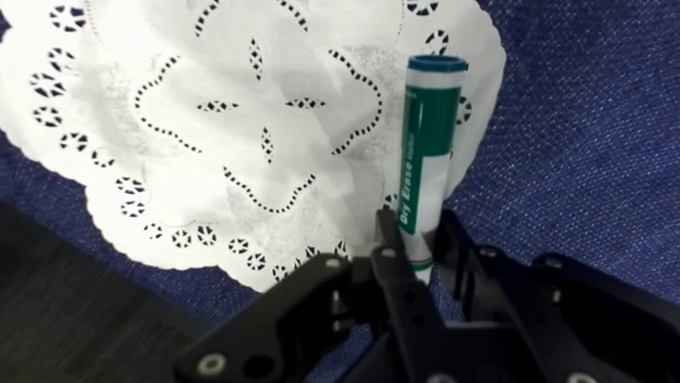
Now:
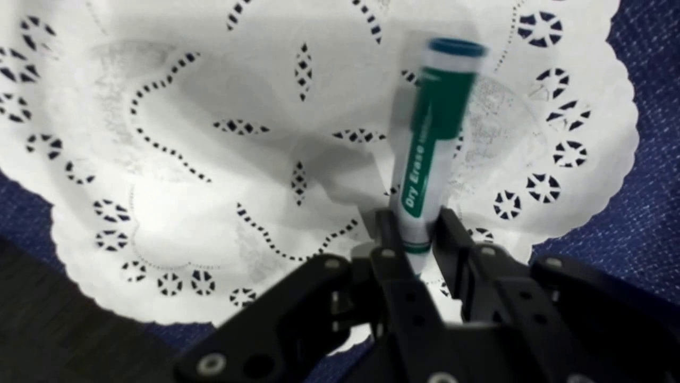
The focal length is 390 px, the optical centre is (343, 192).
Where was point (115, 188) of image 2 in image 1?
[130, 167]
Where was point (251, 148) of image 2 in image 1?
[227, 121]
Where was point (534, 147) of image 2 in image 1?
hidden
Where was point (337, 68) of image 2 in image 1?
[280, 54]
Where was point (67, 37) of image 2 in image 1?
[83, 58]
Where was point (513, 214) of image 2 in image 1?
hidden
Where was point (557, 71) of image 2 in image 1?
[439, 32]
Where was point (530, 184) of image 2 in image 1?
hidden
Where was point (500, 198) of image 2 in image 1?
hidden
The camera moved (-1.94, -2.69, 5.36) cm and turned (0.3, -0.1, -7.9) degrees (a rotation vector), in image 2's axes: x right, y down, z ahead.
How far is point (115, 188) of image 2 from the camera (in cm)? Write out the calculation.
Match in image 1: (130, 167)
Lens distortion: small
With the camera's turn undone = (130, 167) rotated by (-0.3, 0.1, 7.9) degrees = (136, 140)
Parallax in y = 140 - 188 = -48 px
Pixels from centre = 140 - 192 = -52 px
Depth = (focal length × move down - pixels from centre × move ahead) / parallax = (390 × (-2.69) - (-52) × 5.36) / (-48) = (-1049.1 - (-278.72)) / (-48) = -770.38 / (-48) = 16.0 cm
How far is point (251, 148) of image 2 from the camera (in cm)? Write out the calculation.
Match in image 1: (227, 121)
Lens distortion: small
With the camera's turn undone = (227, 121) rotated by (-0.3, 0.1, 7.9) degrees = (239, 108)
Parallax in y = 108 - 148 = -40 px
Pixels from centre = 108 - 192 = -84 px
Depth = (focal length × move down - pixels from centre × move ahead) / parallax = (390 × (-2.69) - (-84) × 5.36) / (-40) = (-1049.1 - (-450.24)) / (-40) = -598.86 / (-40) = 15.0 cm
